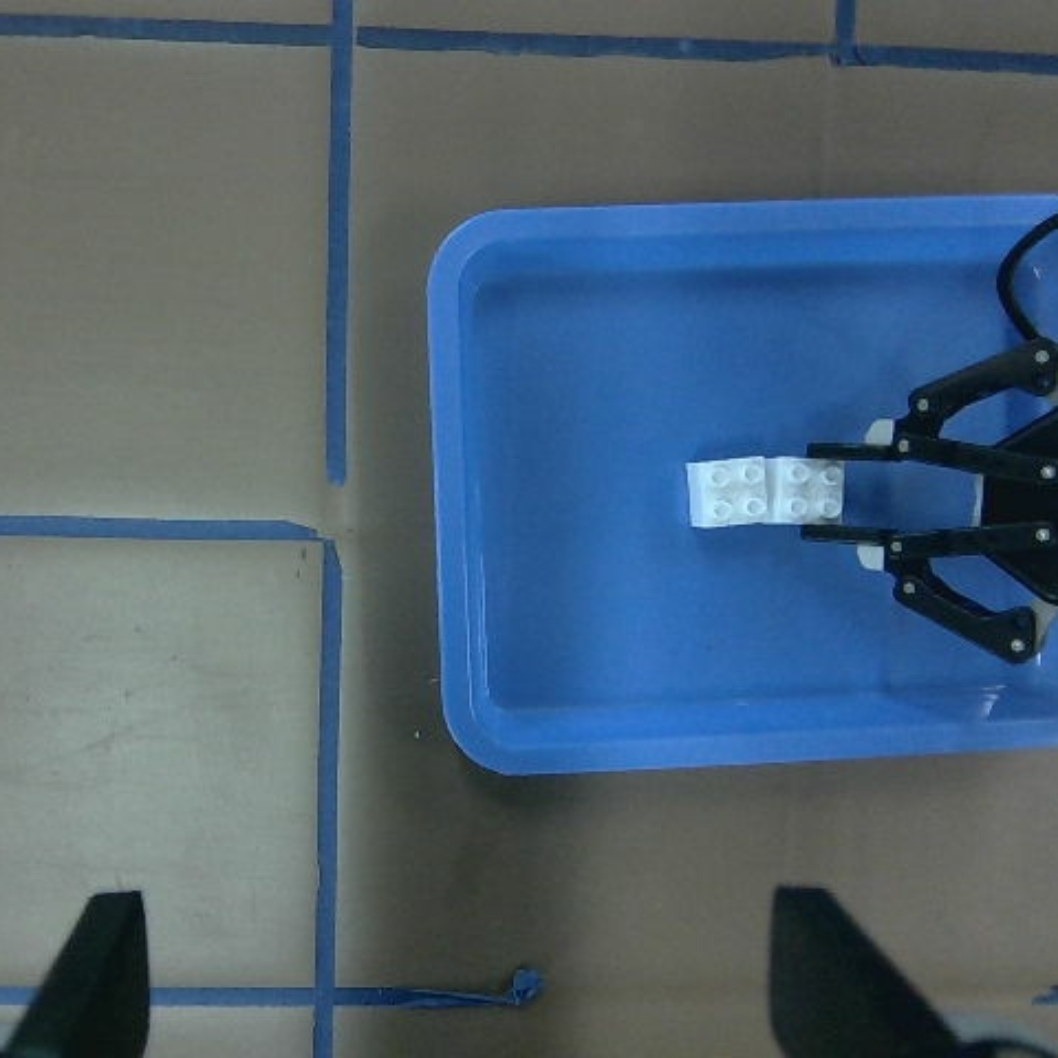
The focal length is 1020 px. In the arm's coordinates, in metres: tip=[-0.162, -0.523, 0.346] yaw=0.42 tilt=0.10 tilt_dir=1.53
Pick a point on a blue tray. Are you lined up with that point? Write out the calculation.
Blue tray: pixel (622, 342)
Spot straight below the gripper: (385, 630)
Gap right in the picture ≈ 0.121 m
Gap up in the picture ≈ 0.141 m
Picture right, in the arm's axes = (cos(yaw), sin(yaw)) = (cos(0.42), sin(0.42)) = (0.913, 0.408)
Picture up, in the arm's axes = (-sin(yaw), cos(yaw)) = (-0.408, 0.913)
Move = gap right · picture right + gap up · picture up = 0.121 · (0.913, 0.408) + 0.141 · (-0.408, 0.913) = (0.053, 0.178) m
Target = tip + move = (-0.162, -0.523) + (0.053, 0.178) = (-0.109, -0.345) m
Length of the move = √(0.053² + 0.178²) = 0.186 m
Lined up (within 0.02 m)? 0.186 ≥ 0.02, so no
